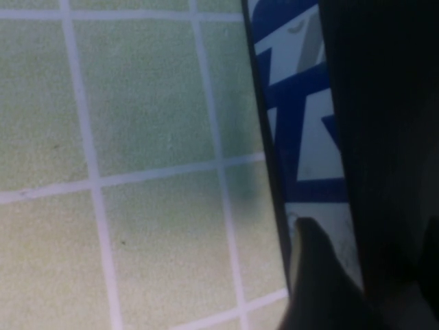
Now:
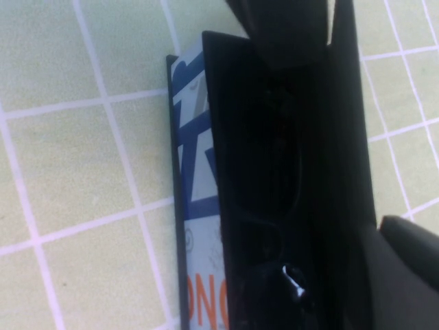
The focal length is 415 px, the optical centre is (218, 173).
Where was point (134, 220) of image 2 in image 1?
[213, 175]
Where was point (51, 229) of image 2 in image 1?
[114, 171]
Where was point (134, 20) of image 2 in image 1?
out of view
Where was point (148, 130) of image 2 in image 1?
[240, 64]
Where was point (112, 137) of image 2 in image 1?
[198, 66]
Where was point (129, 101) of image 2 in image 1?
[222, 23]
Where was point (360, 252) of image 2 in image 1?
on the gripper
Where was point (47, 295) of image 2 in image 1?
[103, 253]
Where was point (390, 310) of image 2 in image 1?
on the gripper
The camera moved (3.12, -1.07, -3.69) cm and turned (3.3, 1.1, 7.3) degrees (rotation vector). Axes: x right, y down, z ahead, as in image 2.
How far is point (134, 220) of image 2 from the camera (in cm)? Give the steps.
Match in image 1: (213, 175)
Lens distortion: small
Without the rotation = (213, 175) rotated by (-3.3, -1.1, -7.3) degrees = (207, 200)
Disparity in x = 207 - 134 = 73 px
Pixels from centre = 207 - 218 = -11 px
Depth = (focal length * move right - pixels from centre * move ahead) / disparity = (415 * 3.12 - (-11) * (-3.69)) / 73 = (1294.8 - 40.59) / 73 = 1254.21 / 73 = 17.2 cm
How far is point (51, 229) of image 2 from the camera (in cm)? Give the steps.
Match in image 1: (114, 171)
Lens distortion: small
Without the rotation = (114, 171) rotated by (-3.3, -1.1, -7.3) degrees = (107, 209)
Disparity in x = 107 - 51 = 56 px
Pixels from centre = 107 - 218 = -111 px
Depth = (focal length * move right - pixels from centre * move ahead) / disparity = (415 * 3.12 - (-111) * (-3.69)) / 56 = (1294.8 - 409.59) / 56 = 885.21 / 56 = 15.8 cm
